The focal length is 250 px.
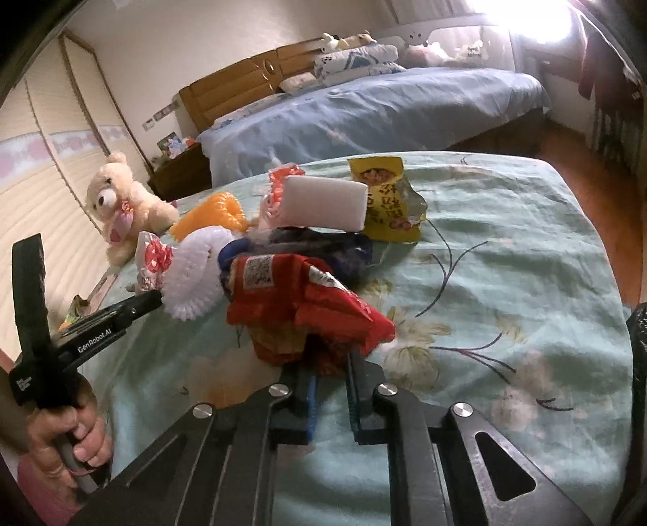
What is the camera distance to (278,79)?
5.987ft

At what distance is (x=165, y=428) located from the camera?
0.13 meters

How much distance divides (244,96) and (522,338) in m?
2.56

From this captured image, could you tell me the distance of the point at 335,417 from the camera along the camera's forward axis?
113 millimetres

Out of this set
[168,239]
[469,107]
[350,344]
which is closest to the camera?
[350,344]

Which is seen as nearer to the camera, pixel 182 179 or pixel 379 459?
pixel 379 459

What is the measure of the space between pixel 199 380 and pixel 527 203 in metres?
0.30

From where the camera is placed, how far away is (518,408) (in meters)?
0.08

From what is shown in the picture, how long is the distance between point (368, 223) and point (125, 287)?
391 mm

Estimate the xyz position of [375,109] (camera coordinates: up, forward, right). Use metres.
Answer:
(0.387, 0.473, 0.109)

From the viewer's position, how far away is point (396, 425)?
6.1cm

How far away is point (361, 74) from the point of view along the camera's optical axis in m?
1.23

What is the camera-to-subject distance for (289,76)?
1.85 m

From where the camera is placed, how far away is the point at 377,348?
0.13 metres

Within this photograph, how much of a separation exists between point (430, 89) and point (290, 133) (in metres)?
0.45

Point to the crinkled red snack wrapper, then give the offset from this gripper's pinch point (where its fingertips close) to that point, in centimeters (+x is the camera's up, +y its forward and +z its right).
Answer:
(299,300), offset (2.7, -2.7, -1.3)

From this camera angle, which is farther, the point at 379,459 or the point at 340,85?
the point at 340,85

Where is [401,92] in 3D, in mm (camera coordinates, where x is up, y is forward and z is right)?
(477, 492, 188)
